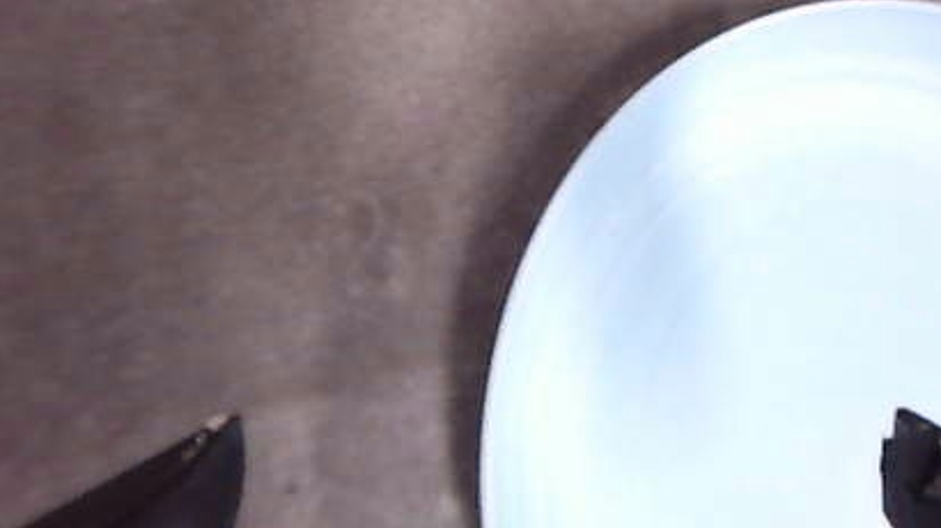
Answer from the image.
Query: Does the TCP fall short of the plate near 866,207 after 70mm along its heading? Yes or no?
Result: yes
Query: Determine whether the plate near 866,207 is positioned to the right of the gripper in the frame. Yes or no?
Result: yes
